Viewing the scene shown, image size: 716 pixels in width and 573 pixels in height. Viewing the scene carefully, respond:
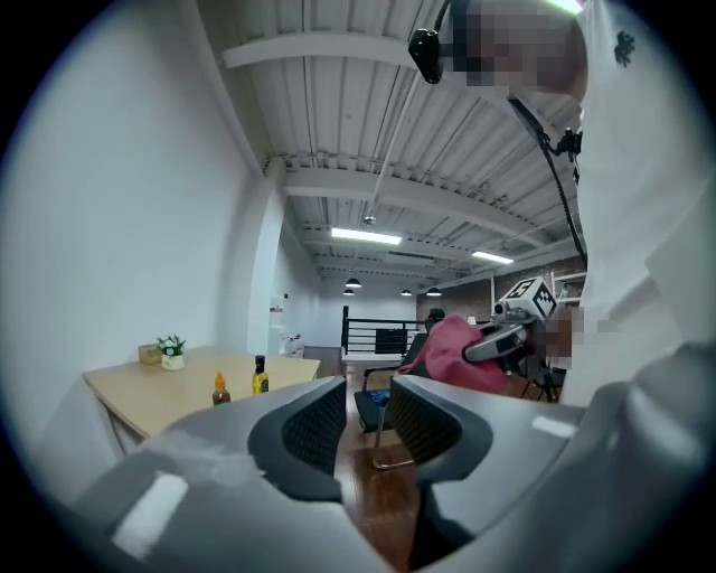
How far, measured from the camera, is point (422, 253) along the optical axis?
3849mm

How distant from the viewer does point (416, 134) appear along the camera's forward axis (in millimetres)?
1383

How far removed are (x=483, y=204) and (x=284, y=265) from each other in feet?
11.46

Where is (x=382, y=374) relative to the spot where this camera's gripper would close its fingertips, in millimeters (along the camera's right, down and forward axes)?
(346, 1434, 2609)

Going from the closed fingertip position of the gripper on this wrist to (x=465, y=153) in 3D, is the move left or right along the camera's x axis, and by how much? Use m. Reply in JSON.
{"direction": "right", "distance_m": 1.216}

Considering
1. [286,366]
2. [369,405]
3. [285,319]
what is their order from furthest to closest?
[285,319]
[369,405]
[286,366]

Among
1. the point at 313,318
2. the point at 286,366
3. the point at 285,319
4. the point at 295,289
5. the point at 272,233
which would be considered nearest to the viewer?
the point at 286,366

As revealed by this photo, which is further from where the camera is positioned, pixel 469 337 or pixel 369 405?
pixel 369 405

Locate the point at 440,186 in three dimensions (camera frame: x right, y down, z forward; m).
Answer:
(1.125, -1.461, 2.075)

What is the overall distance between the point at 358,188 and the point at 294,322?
114.25 inches

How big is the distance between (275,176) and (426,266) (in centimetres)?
415.3

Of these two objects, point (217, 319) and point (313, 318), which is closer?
point (217, 319)

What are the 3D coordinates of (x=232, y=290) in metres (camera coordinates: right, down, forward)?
(-1.237, 0.020, 1.388)

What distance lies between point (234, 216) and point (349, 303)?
3.63 m

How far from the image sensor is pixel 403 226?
130.31 inches

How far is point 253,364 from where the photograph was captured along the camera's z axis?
2.892 feet

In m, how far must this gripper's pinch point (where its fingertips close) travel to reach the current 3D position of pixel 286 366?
1.05

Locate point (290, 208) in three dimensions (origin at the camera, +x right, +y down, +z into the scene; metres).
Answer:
(-1.218, -1.365, 2.611)

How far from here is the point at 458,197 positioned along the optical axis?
6.867 ft

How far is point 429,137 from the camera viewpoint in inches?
54.50

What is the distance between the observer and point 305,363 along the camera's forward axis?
107.1cm

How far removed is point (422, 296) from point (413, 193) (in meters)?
3.92

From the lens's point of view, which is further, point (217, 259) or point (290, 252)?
point (290, 252)

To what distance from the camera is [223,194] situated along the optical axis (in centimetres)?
110.9

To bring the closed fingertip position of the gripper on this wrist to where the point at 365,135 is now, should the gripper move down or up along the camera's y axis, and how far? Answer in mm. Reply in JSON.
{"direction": "up", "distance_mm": 1705}

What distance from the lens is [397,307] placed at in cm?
478.4

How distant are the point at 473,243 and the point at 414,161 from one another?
290.4 cm
